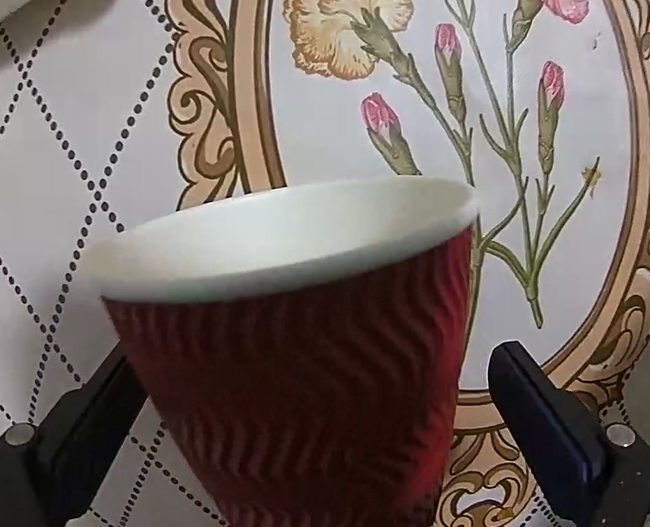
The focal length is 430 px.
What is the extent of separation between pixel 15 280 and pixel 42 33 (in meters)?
0.09

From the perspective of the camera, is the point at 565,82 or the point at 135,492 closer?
the point at 565,82

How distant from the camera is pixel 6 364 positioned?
0.13 metres

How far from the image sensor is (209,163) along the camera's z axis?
4.86 inches

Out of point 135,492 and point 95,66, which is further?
point 135,492

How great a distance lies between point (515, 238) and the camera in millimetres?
131

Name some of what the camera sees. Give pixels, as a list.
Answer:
- dark red ribbed paper cup (305, 376)

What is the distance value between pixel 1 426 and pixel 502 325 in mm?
208

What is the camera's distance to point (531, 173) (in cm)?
12.7

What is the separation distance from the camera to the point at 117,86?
0.387 ft

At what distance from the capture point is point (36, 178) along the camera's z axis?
12.2 cm

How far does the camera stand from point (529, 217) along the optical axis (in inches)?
5.11

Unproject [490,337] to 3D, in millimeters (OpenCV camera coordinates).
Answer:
(56, 26, 136)

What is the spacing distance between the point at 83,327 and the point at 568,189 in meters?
0.17

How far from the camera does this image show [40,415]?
0.450ft

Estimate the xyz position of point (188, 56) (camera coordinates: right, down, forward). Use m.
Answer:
(-0.043, -0.064, 0.117)

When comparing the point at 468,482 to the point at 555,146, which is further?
the point at 468,482

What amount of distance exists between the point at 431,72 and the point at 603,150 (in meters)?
0.07
